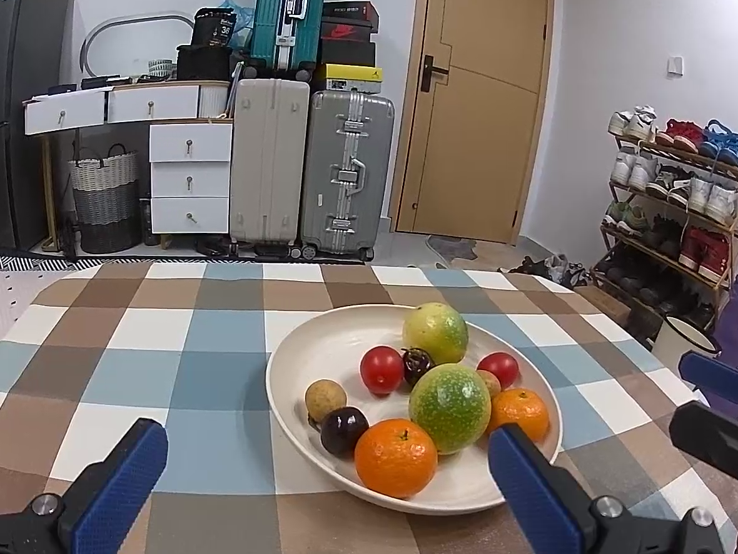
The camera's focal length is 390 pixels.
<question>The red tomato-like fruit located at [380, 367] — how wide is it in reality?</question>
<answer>30 mm</answer>
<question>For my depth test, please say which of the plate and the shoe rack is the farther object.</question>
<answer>the shoe rack</answer>
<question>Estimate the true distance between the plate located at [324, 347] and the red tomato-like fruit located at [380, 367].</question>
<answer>62 mm</answer>
